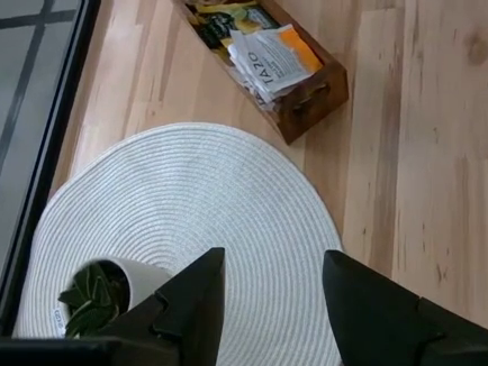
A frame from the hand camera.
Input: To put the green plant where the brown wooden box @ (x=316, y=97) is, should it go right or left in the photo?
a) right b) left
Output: a) right
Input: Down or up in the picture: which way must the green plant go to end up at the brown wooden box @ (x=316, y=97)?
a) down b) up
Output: b) up
